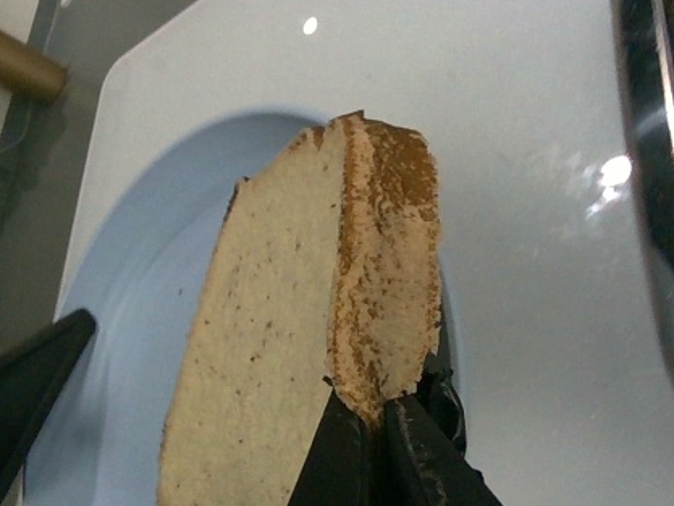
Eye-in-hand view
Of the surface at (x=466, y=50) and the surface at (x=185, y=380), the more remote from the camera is the surface at (x=466, y=50).
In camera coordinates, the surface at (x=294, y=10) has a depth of 0.707 meters.
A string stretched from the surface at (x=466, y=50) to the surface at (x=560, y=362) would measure 0.267 meters.
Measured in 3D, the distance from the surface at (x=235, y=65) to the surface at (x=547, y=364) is 0.515 meters.
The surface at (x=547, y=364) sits 0.413 meters from the camera.
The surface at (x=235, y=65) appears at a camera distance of 0.753 meters.
